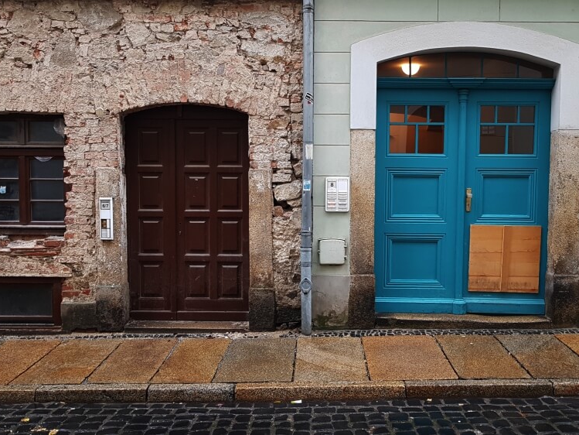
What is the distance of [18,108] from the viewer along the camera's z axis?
20.3 ft

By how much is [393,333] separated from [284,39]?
3.58 meters

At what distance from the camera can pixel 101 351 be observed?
5684 mm

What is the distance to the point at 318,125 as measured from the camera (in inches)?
237

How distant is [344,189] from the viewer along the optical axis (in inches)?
237

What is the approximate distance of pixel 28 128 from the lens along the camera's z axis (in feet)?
21.1

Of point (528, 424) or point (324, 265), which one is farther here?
point (324, 265)

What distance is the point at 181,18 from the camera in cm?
605

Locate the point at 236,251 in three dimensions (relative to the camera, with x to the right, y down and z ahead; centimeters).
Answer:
(-63, 41, 646)

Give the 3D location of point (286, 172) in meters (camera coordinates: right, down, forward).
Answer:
(-0.03, -0.52, 6.09)

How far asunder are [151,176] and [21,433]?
3.13m

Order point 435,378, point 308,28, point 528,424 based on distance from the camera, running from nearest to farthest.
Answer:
point 528,424, point 435,378, point 308,28

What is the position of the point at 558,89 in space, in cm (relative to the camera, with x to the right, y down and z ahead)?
(309, -147, 584)

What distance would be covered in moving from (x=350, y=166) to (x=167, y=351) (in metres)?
2.84

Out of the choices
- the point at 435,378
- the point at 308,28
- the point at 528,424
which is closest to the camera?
the point at 528,424

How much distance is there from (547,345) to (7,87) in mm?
6608

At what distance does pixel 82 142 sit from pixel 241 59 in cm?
205

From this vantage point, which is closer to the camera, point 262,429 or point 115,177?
point 262,429

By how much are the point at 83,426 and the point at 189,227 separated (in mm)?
2688

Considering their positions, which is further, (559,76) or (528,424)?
(559,76)

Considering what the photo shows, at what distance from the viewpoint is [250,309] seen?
20.4 ft

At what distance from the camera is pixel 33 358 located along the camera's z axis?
5523mm

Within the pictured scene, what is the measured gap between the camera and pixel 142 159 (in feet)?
21.1
